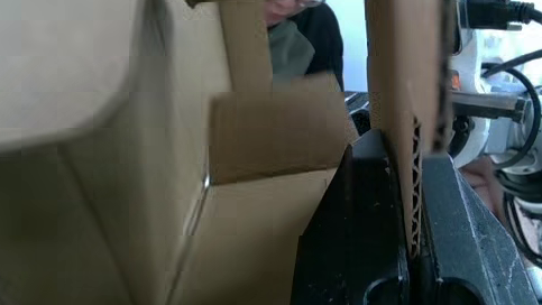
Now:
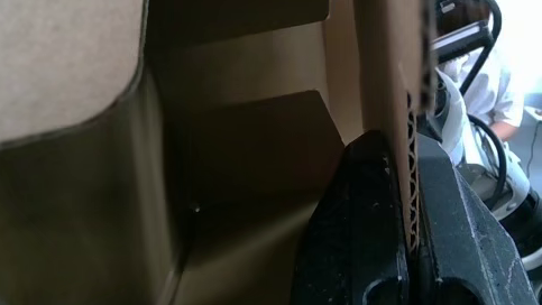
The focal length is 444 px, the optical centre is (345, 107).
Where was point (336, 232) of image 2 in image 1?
on the gripper
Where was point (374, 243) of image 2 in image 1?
on the gripper
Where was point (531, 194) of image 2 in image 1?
moved
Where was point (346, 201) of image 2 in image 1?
on the gripper
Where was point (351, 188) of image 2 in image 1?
on the gripper
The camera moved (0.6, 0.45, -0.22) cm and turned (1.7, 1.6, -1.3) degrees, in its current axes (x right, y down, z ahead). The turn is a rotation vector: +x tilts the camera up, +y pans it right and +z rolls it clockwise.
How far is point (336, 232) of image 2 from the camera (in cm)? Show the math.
Same point in image 1: it moves with the camera, so can't triangulate
Depth by eye ≈ 6.5 cm
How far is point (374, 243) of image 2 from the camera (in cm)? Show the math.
Same point in image 1: it moves with the camera, so can't triangulate
Depth by eye ≈ 6.2 cm
